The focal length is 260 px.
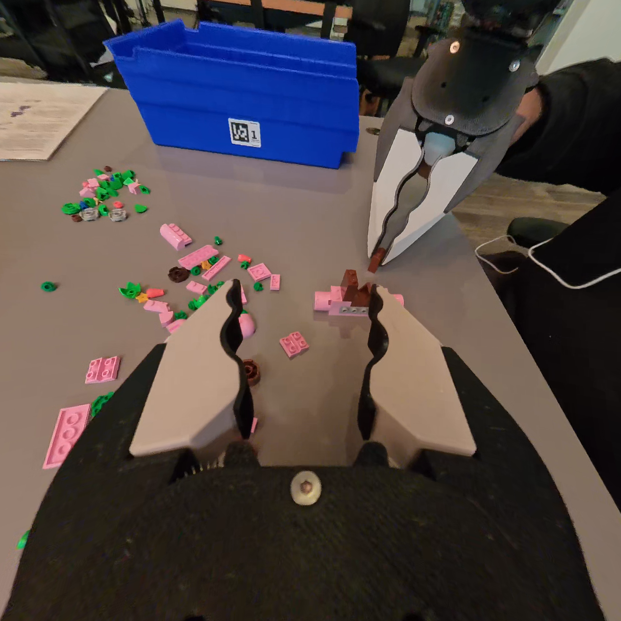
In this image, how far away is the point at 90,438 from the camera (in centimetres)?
6.2

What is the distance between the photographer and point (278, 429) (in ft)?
0.537

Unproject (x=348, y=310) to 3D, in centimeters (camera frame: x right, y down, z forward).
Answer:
(3.2, 0.0, 21.5)

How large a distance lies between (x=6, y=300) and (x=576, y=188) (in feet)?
10.062

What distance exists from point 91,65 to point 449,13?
17.609 ft

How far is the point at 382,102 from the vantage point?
1860 mm

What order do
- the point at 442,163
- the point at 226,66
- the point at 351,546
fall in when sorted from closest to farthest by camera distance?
the point at 351,546 < the point at 442,163 < the point at 226,66

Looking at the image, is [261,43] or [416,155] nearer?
[416,155]

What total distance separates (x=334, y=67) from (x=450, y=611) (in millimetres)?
586

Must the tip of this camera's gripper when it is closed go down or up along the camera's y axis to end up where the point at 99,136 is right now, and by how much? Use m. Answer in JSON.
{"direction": "up", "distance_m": 0.234}

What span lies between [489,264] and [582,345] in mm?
149

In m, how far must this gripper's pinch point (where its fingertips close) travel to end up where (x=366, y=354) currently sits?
0.081

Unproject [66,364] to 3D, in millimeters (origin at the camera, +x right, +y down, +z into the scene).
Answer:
(-164, 36, 176)

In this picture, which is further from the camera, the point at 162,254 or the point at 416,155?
the point at 162,254

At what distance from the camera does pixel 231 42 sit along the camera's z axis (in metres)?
0.416

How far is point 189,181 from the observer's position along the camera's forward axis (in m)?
0.322

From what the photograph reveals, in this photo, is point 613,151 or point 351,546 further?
point 613,151

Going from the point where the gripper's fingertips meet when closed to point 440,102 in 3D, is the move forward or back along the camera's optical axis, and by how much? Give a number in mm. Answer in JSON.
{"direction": "forward", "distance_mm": 34}

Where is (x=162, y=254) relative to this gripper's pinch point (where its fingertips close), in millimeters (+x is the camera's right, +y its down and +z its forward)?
(-139, -38, 92)

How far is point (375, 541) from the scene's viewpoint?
0.143 ft

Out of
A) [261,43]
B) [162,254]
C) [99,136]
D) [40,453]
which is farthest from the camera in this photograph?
[261,43]

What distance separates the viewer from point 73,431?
150 mm

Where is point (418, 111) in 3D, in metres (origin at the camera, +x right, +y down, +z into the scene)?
(0.080, -0.147, 0.193)

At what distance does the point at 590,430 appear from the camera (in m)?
0.180

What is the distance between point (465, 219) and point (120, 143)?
180.9cm

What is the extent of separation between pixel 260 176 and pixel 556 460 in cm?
39.7

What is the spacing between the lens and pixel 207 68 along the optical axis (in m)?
0.288
